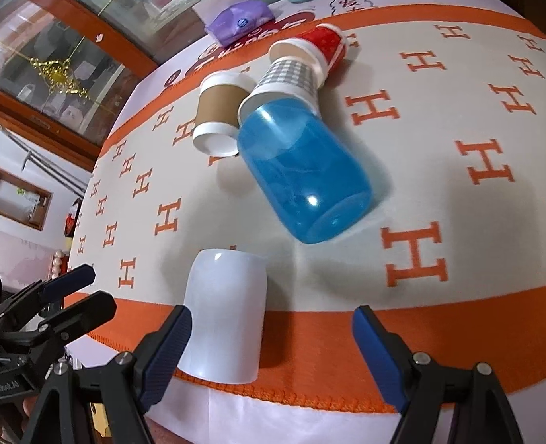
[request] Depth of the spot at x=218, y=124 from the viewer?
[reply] 225 mm
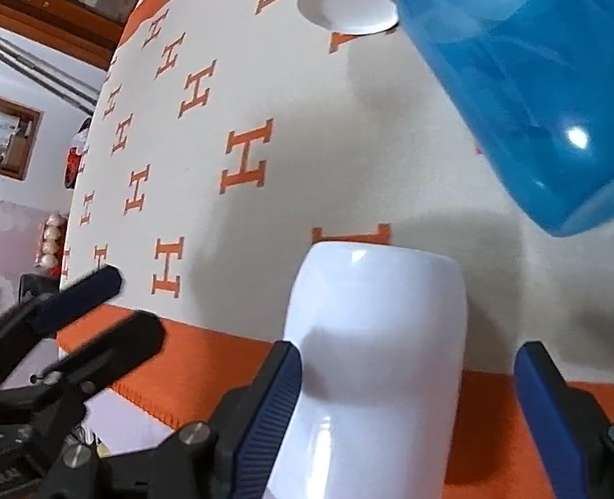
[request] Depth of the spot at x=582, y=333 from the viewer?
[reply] 119 mm
